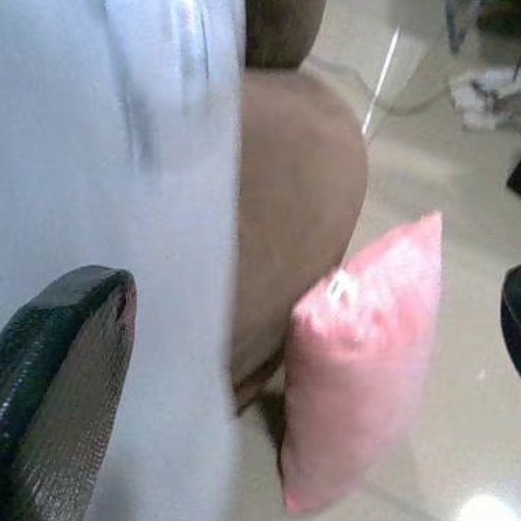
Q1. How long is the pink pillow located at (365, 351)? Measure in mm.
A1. 380 millimetres

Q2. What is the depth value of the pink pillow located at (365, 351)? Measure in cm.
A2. 61.2 centimetres

